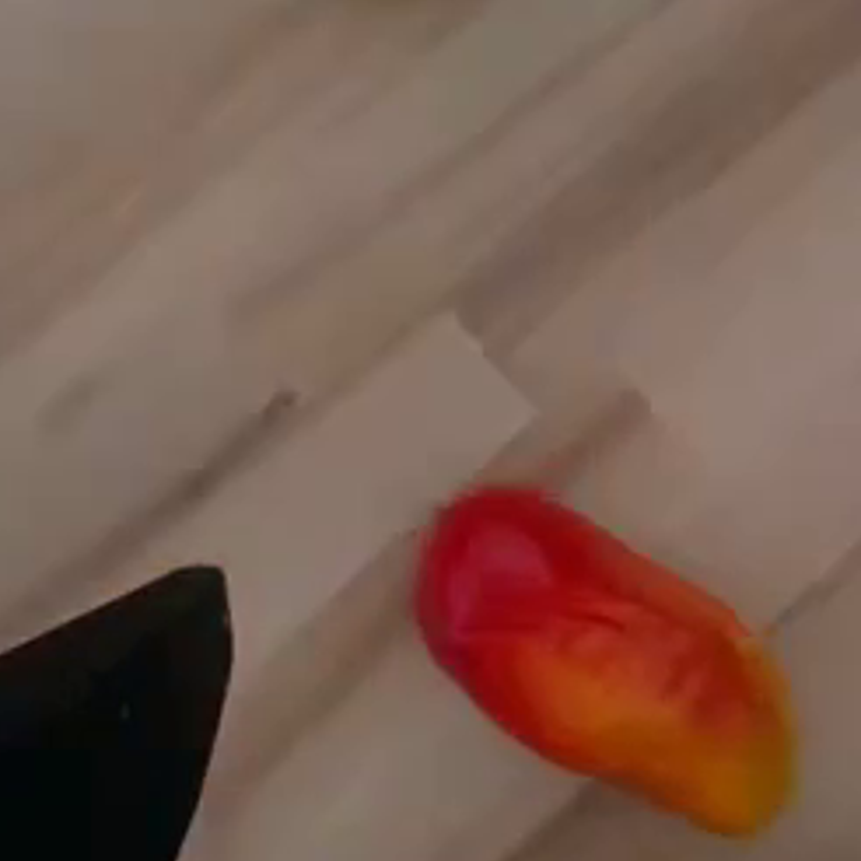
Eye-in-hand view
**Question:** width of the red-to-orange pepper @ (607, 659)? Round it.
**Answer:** 2 inches.

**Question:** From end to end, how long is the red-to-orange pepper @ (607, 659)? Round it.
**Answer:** 5 inches.

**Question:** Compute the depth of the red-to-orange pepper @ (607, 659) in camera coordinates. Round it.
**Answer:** 11 inches.

